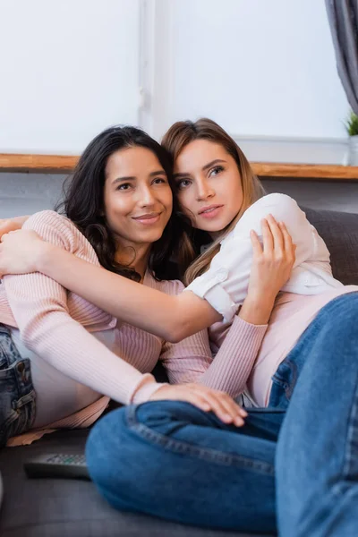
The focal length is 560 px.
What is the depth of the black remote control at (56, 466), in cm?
99.6
